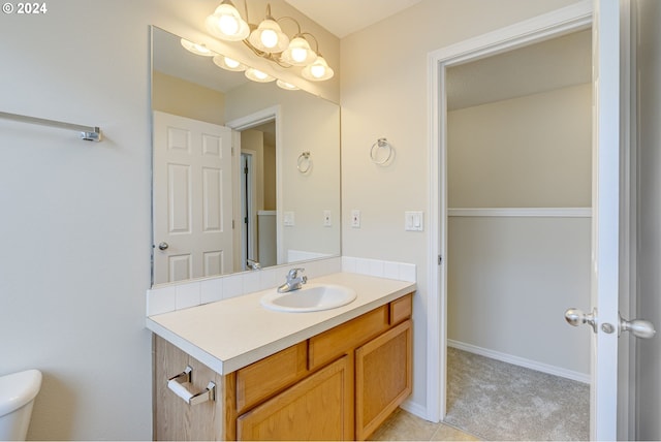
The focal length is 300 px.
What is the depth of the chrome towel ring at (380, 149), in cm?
190.7
